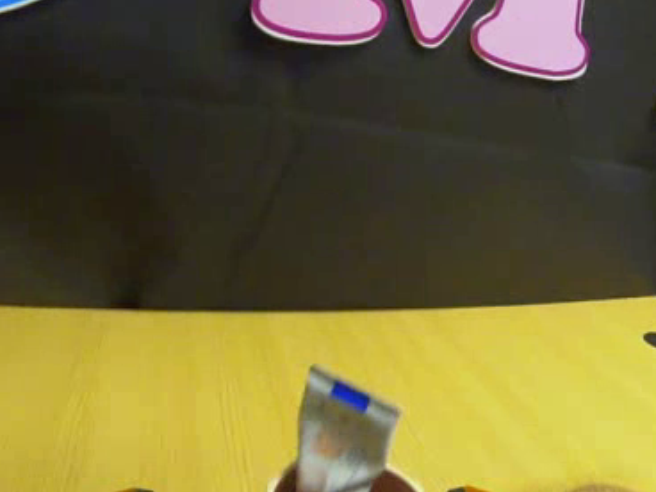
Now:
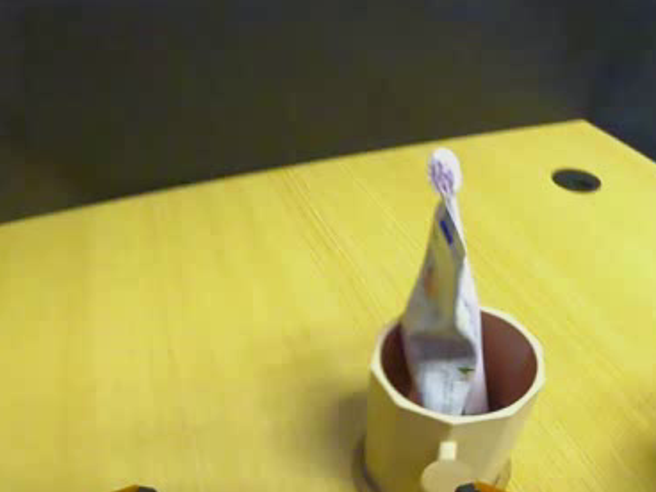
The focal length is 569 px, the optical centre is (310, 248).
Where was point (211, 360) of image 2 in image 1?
[430, 437]
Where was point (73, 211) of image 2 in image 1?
[263, 305]
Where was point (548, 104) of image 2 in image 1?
[636, 280]
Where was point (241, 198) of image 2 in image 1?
[412, 319]
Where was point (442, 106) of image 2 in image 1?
[561, 274]
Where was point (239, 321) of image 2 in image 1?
[443, 411]
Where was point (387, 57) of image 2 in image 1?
[540, 223]
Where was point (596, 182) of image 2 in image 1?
out of view
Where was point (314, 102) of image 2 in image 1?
[482, 250]
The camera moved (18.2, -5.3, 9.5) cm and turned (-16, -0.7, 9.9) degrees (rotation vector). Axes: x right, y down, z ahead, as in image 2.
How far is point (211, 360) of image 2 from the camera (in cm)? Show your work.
Match in image 1: (430, 437)
Lens distortion: too large to triangulate
Depth ≈ 35.4 cm
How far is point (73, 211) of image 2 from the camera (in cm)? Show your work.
Match in image 1: (263, 305)
Lens distortion: too large to triangulate
Depth ≈ 51.4 cm
